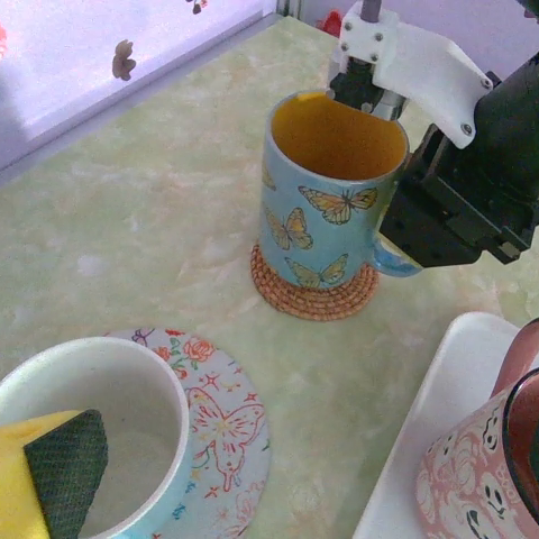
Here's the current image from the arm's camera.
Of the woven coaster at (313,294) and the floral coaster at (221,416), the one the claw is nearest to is the floral coaster.
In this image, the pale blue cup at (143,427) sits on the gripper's left.
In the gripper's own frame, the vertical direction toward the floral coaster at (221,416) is down.
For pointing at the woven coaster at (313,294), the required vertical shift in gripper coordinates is down.
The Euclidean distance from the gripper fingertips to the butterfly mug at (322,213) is 17 cm.
